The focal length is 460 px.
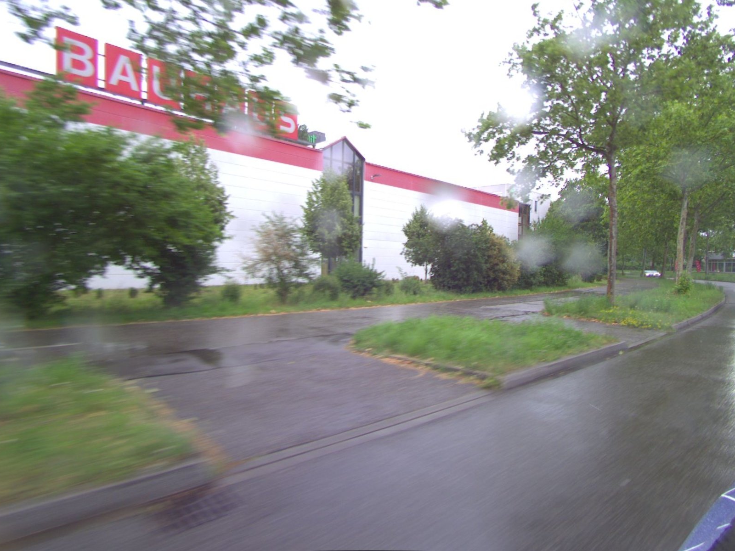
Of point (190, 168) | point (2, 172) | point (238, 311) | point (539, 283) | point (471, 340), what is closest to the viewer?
point (471, 340)

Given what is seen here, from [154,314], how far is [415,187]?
3119 cm

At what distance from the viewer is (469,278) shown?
21.0m

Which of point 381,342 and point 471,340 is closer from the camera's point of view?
point 471,340

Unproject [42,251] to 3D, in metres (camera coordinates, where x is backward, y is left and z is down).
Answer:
(-10.22, 7.24, -0.52)

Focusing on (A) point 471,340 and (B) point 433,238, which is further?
(B) point 433,238

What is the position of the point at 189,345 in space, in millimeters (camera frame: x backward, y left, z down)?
(-8141, 3158, 1189)

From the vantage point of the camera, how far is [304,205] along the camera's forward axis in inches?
1208

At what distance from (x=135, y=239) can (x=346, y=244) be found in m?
15.2

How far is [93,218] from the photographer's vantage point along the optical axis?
11.0m

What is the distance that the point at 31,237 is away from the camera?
9.81 m

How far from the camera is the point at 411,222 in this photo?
103 feet

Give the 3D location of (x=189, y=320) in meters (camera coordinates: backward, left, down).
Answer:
(-11.01, 4.26, 1.04)

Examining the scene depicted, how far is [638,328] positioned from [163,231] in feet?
41.8

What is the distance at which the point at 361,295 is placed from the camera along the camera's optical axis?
1610 cm

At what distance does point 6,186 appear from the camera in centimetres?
875

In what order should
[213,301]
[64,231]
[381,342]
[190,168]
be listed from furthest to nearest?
[190,168]
[213,301]
[64,231]
[381,342]

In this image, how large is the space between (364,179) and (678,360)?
28789mm

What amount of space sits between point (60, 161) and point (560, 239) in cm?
2880

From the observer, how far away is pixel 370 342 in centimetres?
833

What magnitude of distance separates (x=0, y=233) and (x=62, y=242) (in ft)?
3.72

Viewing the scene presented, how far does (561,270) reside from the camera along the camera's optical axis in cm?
3139
